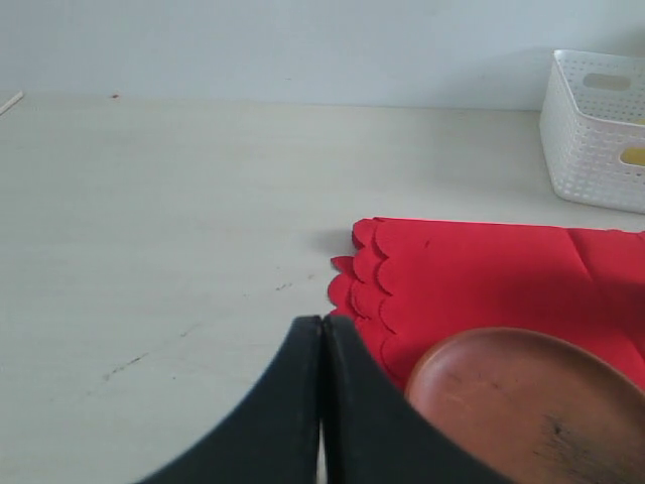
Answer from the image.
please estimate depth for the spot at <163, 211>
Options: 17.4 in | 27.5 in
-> 17.4 in
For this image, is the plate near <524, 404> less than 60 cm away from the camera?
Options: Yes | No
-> Yes
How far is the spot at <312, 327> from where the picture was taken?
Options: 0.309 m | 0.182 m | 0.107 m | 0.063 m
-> 0.107 m
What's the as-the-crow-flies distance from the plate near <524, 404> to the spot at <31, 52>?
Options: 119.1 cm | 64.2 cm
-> 64.2 cm
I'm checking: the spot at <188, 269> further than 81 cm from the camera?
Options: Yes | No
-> No
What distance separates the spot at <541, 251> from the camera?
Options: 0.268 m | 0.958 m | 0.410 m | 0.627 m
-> 0.410 m
